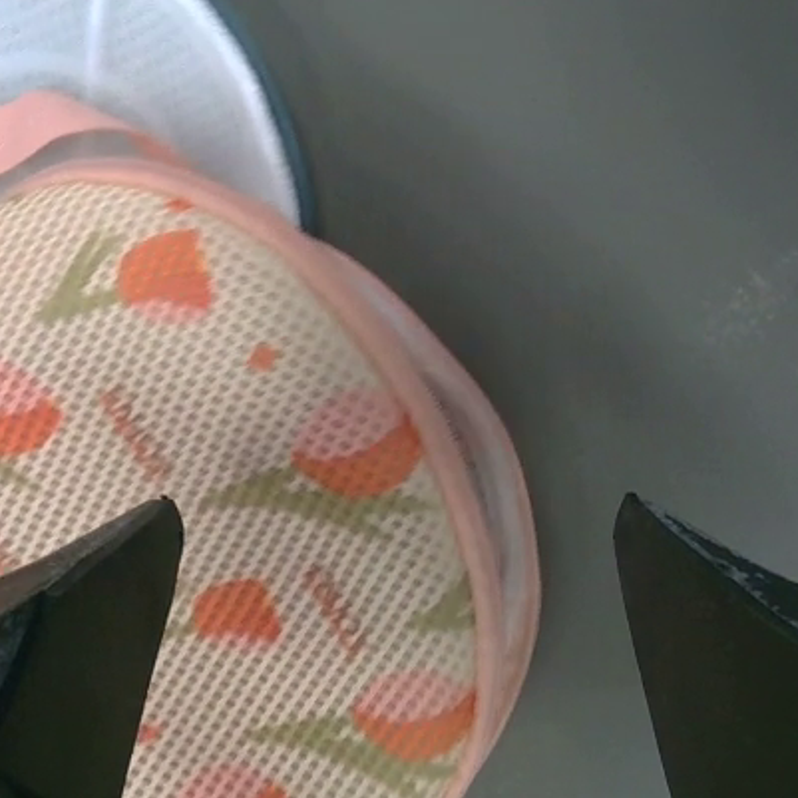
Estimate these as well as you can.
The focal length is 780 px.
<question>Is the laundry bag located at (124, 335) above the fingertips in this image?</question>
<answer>Yes.</answer>
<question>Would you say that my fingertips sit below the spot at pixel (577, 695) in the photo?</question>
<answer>No.</answer>
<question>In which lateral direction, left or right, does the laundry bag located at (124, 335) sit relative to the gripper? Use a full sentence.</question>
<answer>Compared with the jaws, the laundry bag located at (124, 335) is off to the left.</answer>
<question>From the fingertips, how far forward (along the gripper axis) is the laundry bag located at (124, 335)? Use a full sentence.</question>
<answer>The remaining forward travel before the fingers are even with the laundry bag located at (124, 335) is 41 millimeters.</answer>
